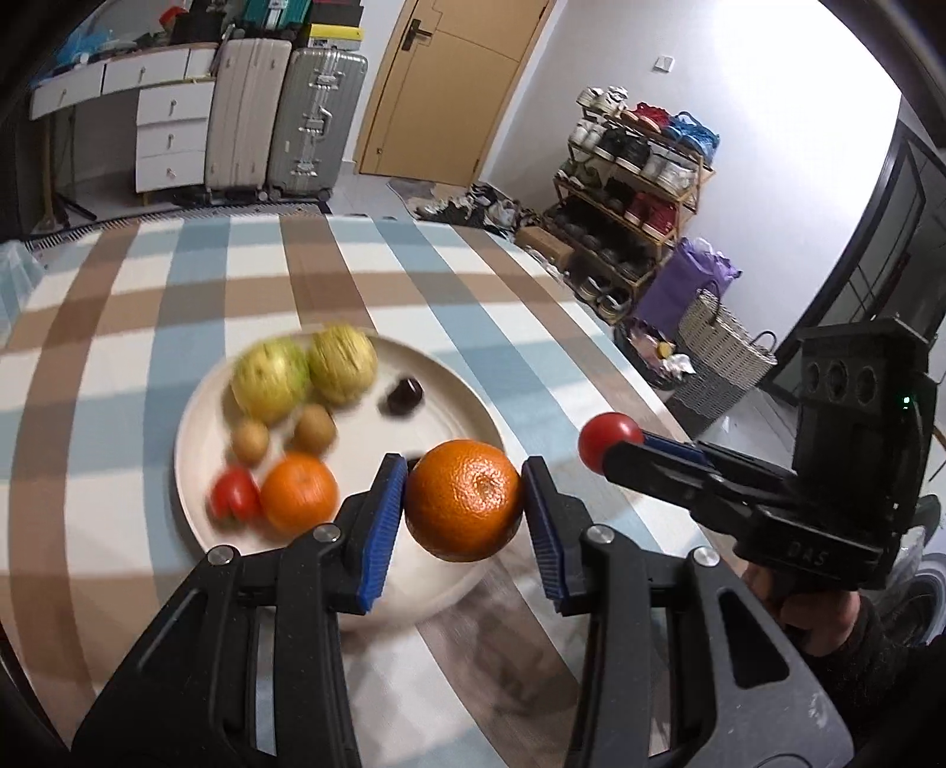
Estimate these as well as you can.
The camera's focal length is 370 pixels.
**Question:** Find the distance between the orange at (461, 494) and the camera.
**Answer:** 105 millimetres

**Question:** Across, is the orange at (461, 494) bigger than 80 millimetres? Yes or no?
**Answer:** no

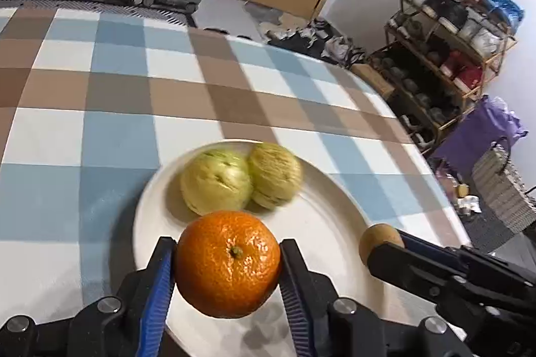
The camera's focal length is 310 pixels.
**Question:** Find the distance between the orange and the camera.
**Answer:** 101 millimetres

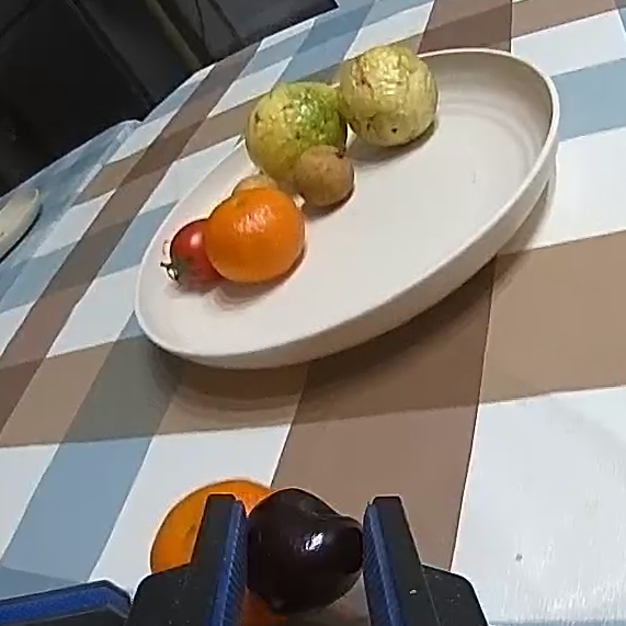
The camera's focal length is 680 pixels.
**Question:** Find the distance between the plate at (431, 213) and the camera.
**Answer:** 259 millimetres

